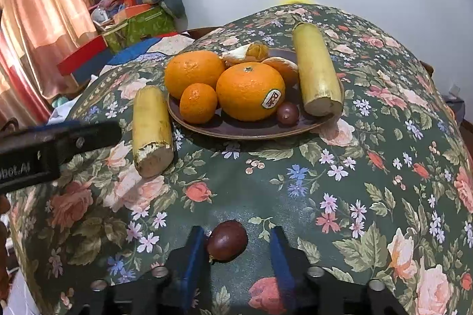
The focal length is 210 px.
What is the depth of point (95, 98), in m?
0.32
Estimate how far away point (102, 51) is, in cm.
77.5
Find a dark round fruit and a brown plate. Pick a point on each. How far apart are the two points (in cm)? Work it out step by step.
Dark round fruit: pixel (229, 239), depth ~ 11.5 cm
Brown plate: pixel (221, 126), depth ~ 18.3 cm
Gap across the image ~ 8.3 cm
Depth gap = 18.3 - 11.5 = 6.8 cm
Distance = sqrt(gap across the image**2 + depth gap**2) = sqrt(8.3**2 + 6.8**2) = 10.7 cm
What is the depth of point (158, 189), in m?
0.16
